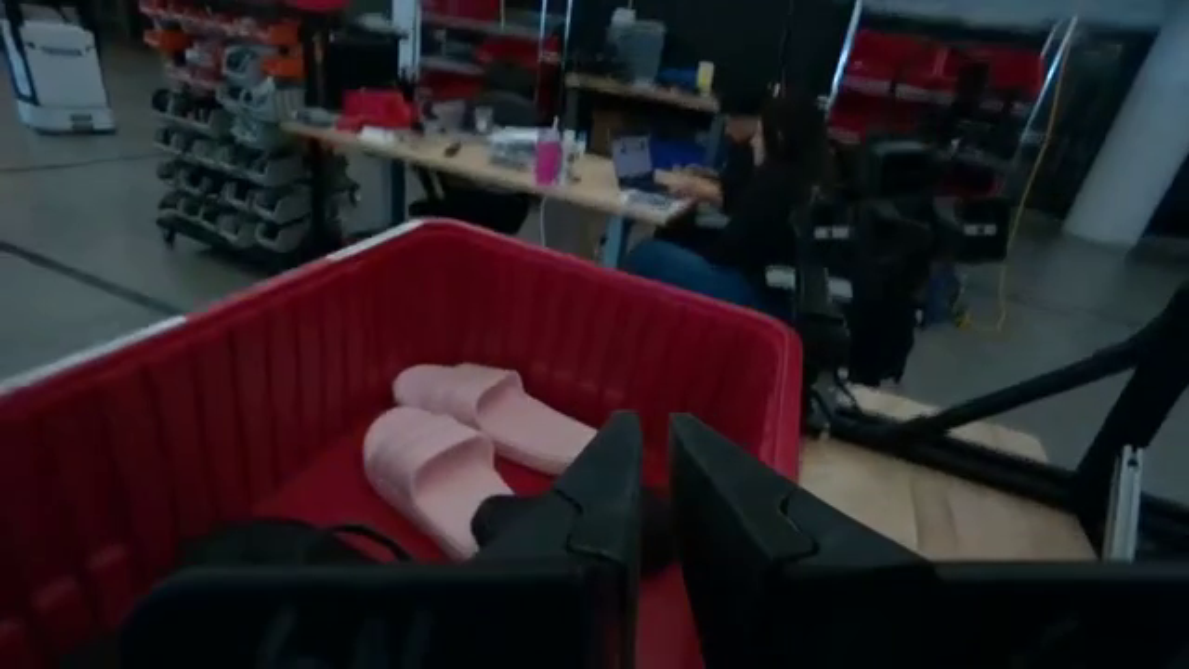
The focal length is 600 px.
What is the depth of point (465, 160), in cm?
246.7
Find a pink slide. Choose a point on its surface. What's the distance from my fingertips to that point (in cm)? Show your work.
Where the fingertips would meet: pixel (654, 445), depth ≈ 11.0 cm
Pink slide: pixel (428, 456), depth ≈ 54.9 cm
Forward = object depth - fingertip depth = 54.9 - 11.0 = 43.9 cm
Right of the fingertips ≈ -16.6 cm
Down from the fingertips ≈ 8.7 cm
Distance = sqrt(forward^2 + right^2 + down^2) = sqrt(43.9^2 + (-16.6)^2 + 8.7^2) = 47.7 cm
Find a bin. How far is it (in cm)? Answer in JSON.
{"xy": [188, 433], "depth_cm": 43.1}
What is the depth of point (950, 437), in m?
0.834
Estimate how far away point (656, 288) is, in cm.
64.7
